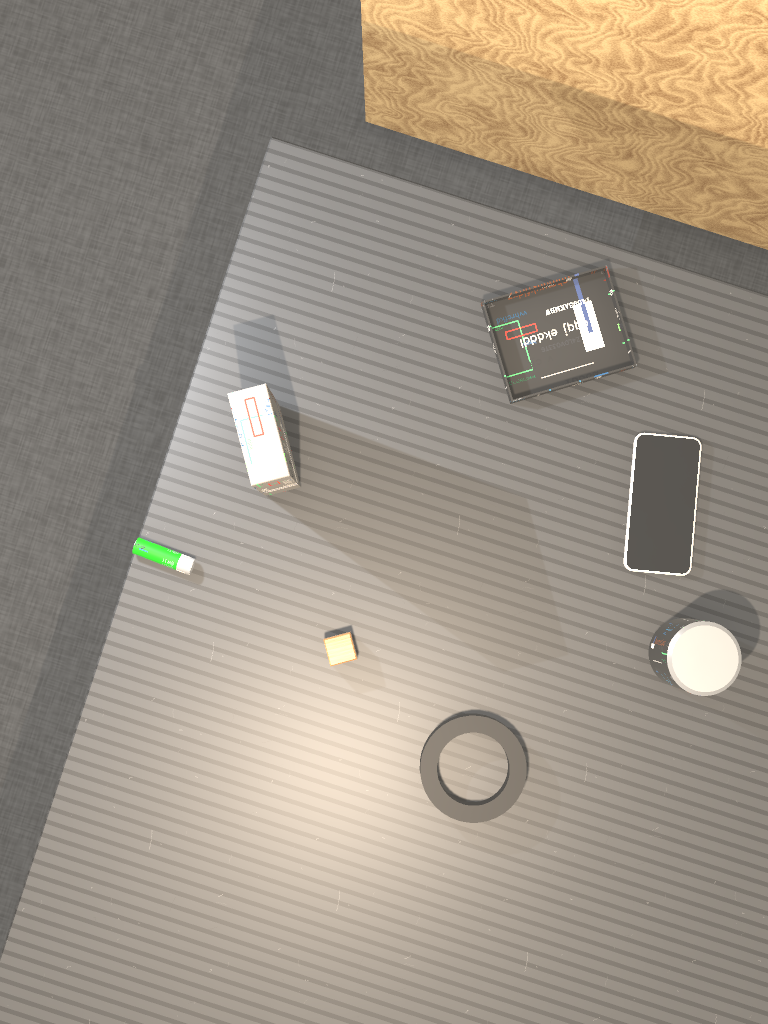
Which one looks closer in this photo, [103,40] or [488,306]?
[488,306]

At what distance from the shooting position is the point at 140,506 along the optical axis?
98.57 inches

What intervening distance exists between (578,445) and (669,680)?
26.8 cm

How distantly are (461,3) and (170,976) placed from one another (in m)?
1.250

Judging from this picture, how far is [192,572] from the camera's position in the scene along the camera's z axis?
1.558 meters

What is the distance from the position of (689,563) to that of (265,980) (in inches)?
24.73

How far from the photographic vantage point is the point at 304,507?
1561 millimetres

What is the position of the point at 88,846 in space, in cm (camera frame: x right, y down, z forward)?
(-31.3, 35.4, 154.5)

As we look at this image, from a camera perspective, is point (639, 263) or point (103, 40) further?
point (103, 40)

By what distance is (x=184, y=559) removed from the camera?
5.059 feet

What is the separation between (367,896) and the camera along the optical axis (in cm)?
154.3

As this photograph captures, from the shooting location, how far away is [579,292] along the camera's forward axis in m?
1.568

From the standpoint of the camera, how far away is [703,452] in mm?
1564

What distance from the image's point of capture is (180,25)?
2540 millimetres

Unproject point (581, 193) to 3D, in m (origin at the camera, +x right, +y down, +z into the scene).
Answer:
(0.342, -0.551, 2.527)

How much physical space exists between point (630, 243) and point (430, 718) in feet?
4.089

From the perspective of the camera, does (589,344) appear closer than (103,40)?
Yes
